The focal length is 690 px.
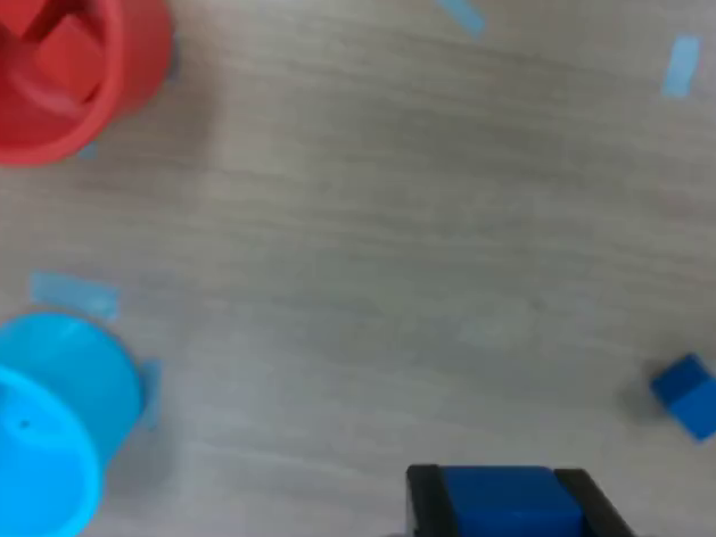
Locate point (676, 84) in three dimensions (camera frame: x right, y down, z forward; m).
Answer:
(0.132, -0.076, 0.291)

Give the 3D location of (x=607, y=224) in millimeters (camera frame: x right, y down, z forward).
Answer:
(112, -20, 315)

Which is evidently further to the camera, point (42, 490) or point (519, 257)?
point (42, 490)

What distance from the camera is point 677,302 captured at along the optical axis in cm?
32.5

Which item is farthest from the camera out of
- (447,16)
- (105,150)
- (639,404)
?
(639,404)

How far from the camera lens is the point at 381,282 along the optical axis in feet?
1.096

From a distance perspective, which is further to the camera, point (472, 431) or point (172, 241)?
point (472, 431)

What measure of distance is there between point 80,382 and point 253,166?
123 mm

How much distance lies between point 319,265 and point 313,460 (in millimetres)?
112

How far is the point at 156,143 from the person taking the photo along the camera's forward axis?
0.320 metres

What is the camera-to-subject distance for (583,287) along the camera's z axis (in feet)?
1.069

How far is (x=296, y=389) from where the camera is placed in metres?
0.359

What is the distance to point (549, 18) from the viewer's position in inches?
11.28

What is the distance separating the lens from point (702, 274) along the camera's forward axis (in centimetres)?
31.9

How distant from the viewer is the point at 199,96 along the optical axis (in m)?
0.310

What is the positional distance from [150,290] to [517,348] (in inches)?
7.19

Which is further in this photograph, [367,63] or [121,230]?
[121,230]

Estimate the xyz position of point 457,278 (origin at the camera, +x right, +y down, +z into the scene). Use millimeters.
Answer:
(47, 5, 330)

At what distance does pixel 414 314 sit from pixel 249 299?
0.082 metres

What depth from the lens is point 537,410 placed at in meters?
0.351

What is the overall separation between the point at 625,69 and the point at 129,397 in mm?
272

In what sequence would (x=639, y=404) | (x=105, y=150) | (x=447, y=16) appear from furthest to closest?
(x=639, y=404) > (x=105, y=150) > (x=447, y=16)

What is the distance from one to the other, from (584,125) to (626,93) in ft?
0.067
